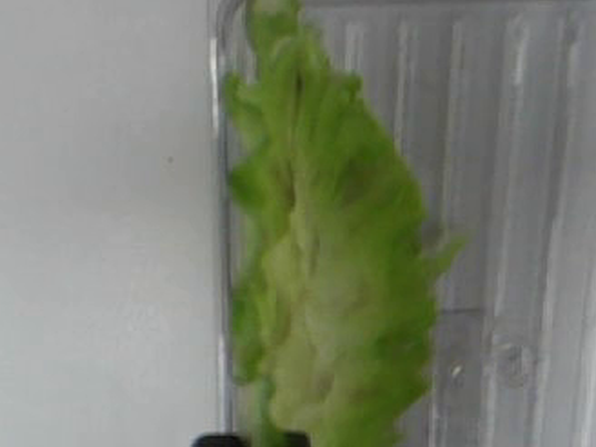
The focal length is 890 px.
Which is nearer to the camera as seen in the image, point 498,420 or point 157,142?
point 157,142

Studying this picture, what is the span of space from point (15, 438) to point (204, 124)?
8.7 centimetres

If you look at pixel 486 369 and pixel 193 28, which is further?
pixel 486 369

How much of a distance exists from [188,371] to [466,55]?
9.3cm

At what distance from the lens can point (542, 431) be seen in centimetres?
21.6

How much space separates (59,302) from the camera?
198 mm

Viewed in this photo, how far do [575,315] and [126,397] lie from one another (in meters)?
0.10

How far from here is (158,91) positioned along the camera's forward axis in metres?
0.19

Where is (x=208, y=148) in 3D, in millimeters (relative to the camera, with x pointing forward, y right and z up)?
(192, -19, 16)

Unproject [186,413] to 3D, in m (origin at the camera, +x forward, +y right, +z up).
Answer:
(0.208, -0.026, -0.045)

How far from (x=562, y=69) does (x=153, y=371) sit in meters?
0.11

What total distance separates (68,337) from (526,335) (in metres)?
0.10

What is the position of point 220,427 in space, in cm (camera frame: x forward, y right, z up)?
(21.0, -1.8, -4.8)

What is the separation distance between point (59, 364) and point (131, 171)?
0.05m

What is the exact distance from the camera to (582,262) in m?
0.20

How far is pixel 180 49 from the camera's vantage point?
0.19 metres

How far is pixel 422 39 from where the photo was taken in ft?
0.62

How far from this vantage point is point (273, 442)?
111mm

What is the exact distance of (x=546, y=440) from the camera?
216 millimetres

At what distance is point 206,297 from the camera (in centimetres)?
20.1
